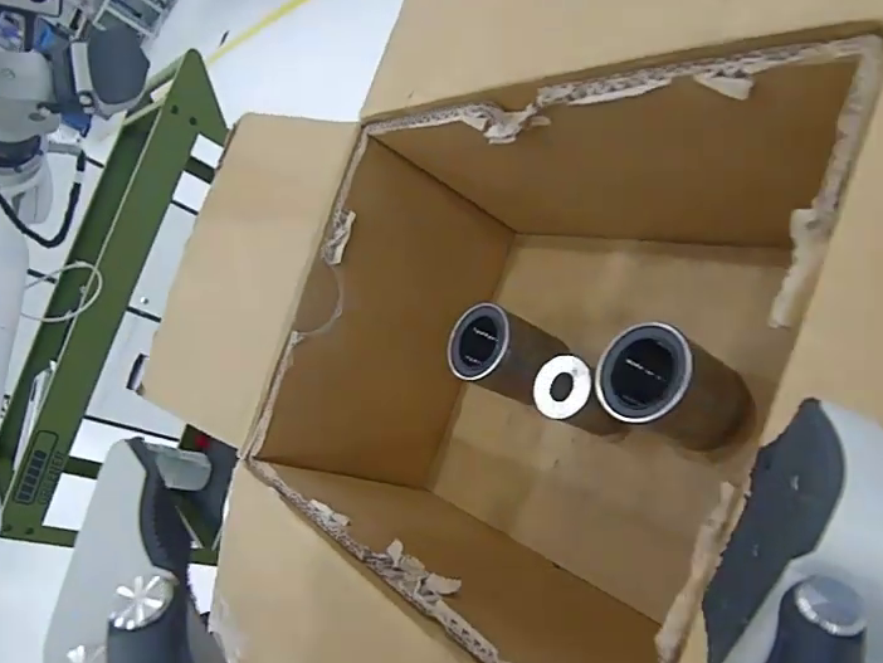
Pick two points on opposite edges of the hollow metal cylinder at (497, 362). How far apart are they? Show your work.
Real size ≈ 4.8 cm
Edges: (484, 388), (521, 319)
Apparent size = √((521 - 484)² + (388 - 319)²) = 78 px
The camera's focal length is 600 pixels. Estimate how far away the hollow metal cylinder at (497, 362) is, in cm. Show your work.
Depth = focal length × real size / apparent size = 600 × 4.8 / 78 = 36.9 cm
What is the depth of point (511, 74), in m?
0.275
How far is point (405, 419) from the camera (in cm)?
45.5
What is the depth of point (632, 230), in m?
0.385
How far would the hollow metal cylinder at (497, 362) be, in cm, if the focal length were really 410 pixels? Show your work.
Depth = focal length × real size / apparent size = 410 × 4.8 / 78 = 25.2 cm
